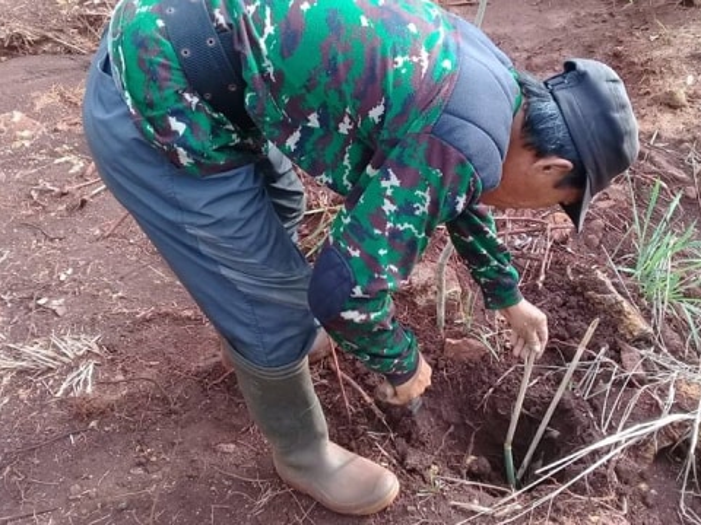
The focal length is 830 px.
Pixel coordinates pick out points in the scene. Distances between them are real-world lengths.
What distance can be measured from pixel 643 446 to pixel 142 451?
1.26 meters

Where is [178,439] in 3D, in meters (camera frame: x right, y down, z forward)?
(-0.44, 0.45, 2.15)

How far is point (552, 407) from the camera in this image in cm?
195

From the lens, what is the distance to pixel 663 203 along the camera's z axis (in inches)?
110

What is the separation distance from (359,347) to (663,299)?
123 cm

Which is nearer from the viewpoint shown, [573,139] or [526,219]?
[573,139]

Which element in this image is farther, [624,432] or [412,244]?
[624,432]

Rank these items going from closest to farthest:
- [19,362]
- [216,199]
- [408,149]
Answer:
[408,149] < [216,199] < [19,362]

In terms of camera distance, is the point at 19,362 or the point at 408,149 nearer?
the point at 408,149

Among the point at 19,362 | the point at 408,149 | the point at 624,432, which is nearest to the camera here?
the point at 408,149

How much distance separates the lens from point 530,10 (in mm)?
4096

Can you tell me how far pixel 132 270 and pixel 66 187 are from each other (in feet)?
1.76

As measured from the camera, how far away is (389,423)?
2189mm

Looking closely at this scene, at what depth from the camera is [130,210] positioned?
167cm

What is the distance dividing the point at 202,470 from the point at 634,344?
4.00ft

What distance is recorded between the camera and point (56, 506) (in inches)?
79.7

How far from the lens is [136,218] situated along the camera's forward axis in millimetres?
1668

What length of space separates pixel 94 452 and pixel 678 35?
9.80 ft

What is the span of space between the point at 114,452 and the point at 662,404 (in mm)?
1402

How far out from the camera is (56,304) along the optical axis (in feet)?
8.35

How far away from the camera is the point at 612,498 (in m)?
1.97

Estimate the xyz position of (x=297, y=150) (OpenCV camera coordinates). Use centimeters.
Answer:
(-9, -19, 145)

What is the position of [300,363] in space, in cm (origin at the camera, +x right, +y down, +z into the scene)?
(-11, 22, 178)
